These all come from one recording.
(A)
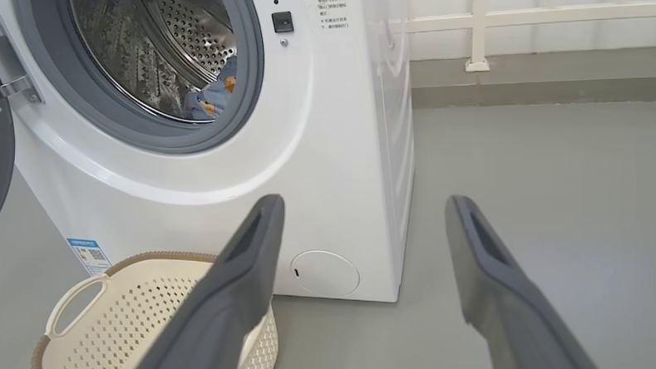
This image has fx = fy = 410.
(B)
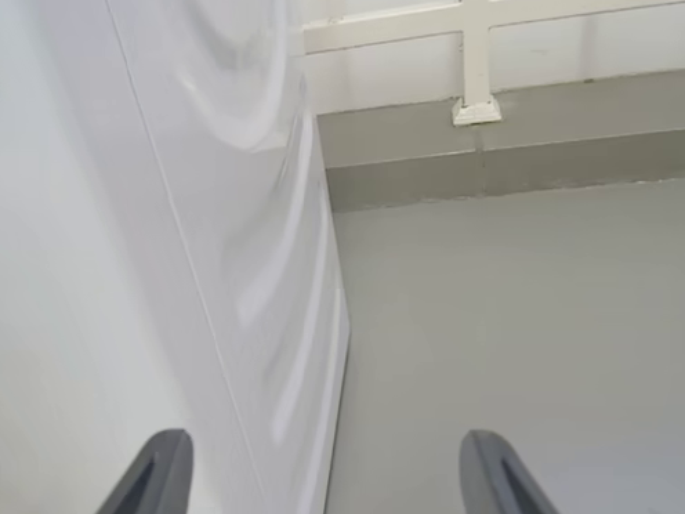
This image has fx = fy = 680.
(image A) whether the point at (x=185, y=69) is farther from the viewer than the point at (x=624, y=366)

Yes

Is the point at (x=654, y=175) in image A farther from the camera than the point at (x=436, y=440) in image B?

Yes

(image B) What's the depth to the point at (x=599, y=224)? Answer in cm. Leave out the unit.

85.1

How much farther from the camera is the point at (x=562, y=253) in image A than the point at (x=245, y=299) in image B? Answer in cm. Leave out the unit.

29.5

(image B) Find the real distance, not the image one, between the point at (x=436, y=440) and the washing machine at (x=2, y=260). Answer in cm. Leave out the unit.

43.8

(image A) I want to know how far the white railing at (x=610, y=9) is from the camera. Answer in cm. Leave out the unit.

97.5

